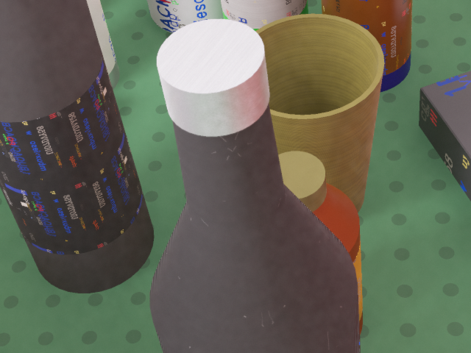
[request] Depth estimate for pixel [418, 272], please. I need it in inches. Just the number.
[reply] 22.8
[request] From where this photo was taken, how far away is the cup at [325, 81]? I need it in inches. Just the number.
[reply] 23.4
[request] Pixel [204, 267] — depth? I need it in inches. Just the number.
[reply] 12.6
[request] How far is pixel [418, 272] located from the cup at [325, 81]? I need it in inches. Just the number.
[reply] 4.9
[request] Depth-wise, pixel [105, 307] or pixel [172, 19]: which comes first?
[reply] pixel [105, 307]
[request] From this vantage point, how far off is pixel [85, 224]? I need it in inches. Just the number.
[reply] 21.6
[request] does pixel [403, 151] sit closer to the lens than pixel [184, 340] does
Yes or no?
[reply] no
[request] Give the 3D distance separating pixel [172, 19] and pixel [403, 151]. I need it in inches. Just the number.
[reply] 7.9
